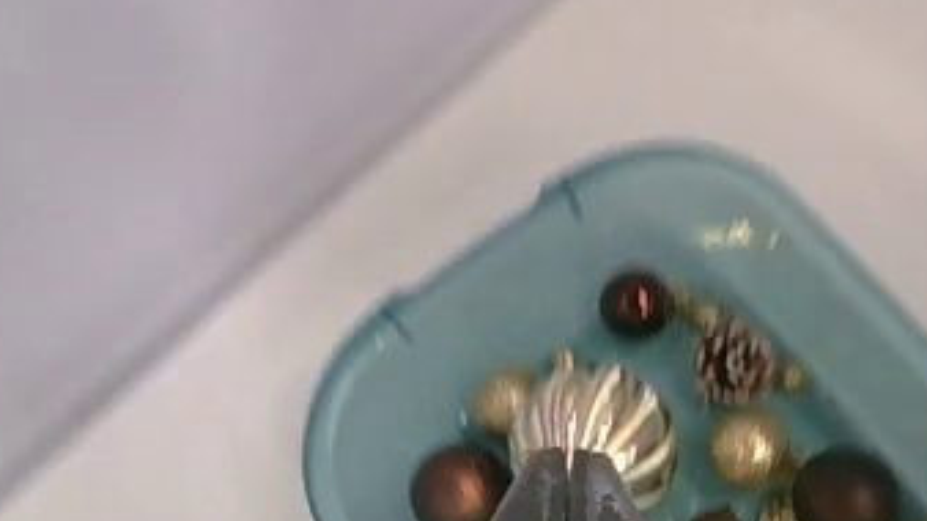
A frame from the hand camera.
The brown ball at 459,486 is the destination. Which way should the gold ball at 747,445 be pushed: left or right?
1: left 2: right

1

Along the horizontal axis of the image, is the teal tray at 687,212 left or right of the brown ball at 459,486?
1: right 2: left

1

Is the gold ball at 747,445 located up or down from the teal tray at 687,212, as seen in the picture?
1: down 2: up

1

Should the brown ball at 459,486 go down or up in the frame in order to reach the teal tray at 687,212?
1: up 2: down

1

